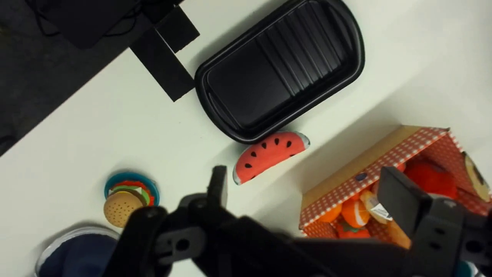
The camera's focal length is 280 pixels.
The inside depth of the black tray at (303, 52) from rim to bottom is 27 millimeters.
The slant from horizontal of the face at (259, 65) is 2 degrees.
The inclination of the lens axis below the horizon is 69 degrees.
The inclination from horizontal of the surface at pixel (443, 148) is 77 degrees.
